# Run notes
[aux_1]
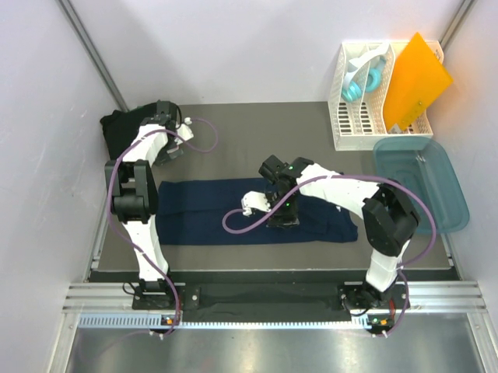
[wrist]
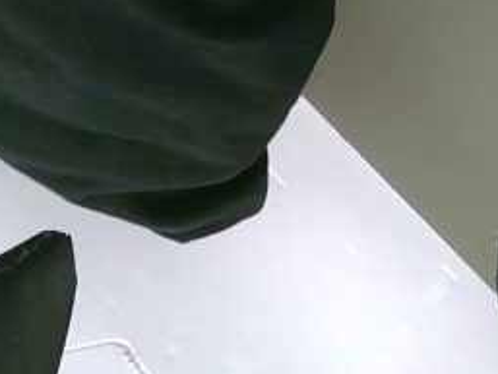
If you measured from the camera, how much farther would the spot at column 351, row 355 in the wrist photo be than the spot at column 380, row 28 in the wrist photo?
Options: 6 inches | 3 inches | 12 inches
6 inches

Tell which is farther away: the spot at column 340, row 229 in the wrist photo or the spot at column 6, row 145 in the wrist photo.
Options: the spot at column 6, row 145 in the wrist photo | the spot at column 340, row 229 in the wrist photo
the spot at column 340, row 229 in the wrist photo

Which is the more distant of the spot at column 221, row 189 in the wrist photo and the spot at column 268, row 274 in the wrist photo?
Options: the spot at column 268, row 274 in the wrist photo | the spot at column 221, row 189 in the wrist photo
the spot at column 268, row 274 in the wrist photo

